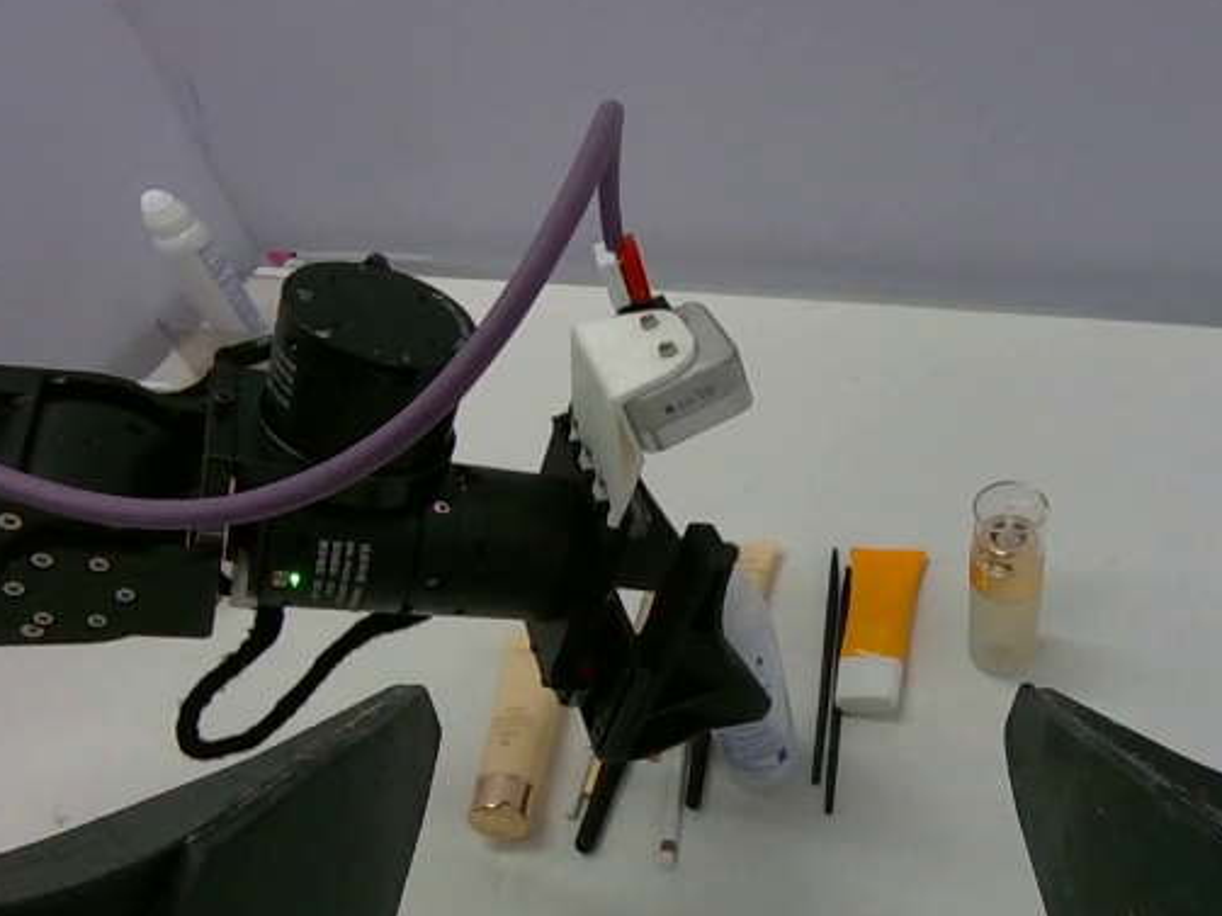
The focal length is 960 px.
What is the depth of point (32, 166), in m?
0.795
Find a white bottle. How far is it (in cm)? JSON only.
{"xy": [180, 236], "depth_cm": 76.7}
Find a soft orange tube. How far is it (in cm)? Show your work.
Pixel: (887, 577)
Edge pixels: (845, 627), (910, 634)
Apparent size = sqrt((910 - 845)**2 + (634 - 627)**2) = 65 px
Physical size ~ 3.6 cm
Distance from the camera = focal length * physical size / apparent size = 960 * 3.6 / 65 = 53.2 cm
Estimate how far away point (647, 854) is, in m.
0.490
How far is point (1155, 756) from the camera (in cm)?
10.5
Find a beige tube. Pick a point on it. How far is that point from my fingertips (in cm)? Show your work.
Where the fingertips would meet: pixel (715, 702), depth ~ 14.9 cm
Beige tube: pixel (525, 715), depth ~ 52.7 cm
Forward = object depth - fingertip depth = 52.7 - 14.9 = 37.8 cm
Right of the fingertips ~ -10.4 cm
Down from the fingertips ~ 6.1 cm
Total distance = sqrt(forward**2 + right**2 + down**2) = sqrt(37.8**2 + (-10.4)**2 + 6.1**2) = 39.7 cm
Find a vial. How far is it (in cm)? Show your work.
Pixel: (1006, 509)
Edge pixels: (970, 576), (1043, 581)
Apparent size = sqrt((1043 - 970)**2 + (581 - 576)**2) = 73 px
Physical size ~ 3.5 cm
Distance from the camera = focal length * physical size / apparent size = 960 * 3.5 / 73 = 46.0 cm
